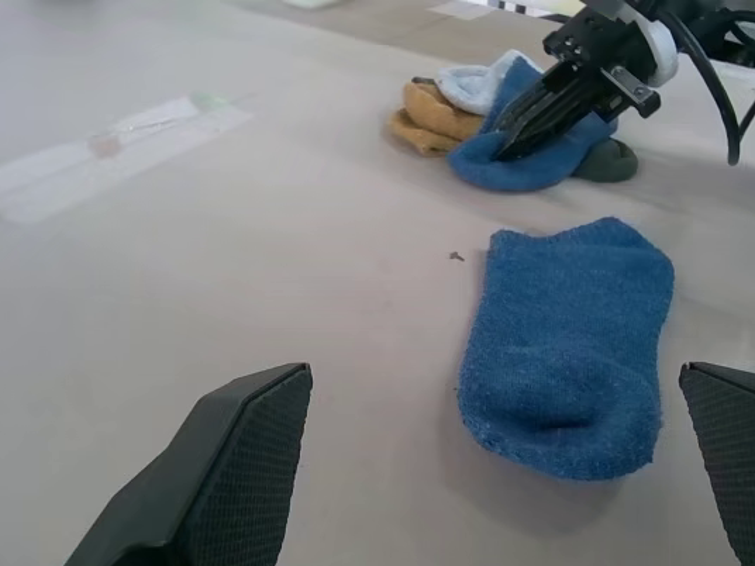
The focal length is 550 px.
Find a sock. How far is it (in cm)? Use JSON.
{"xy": [559, 369], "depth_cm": 20.4}
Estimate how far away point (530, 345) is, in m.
0.218
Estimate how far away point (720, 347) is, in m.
0.252
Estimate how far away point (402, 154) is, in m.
0.367
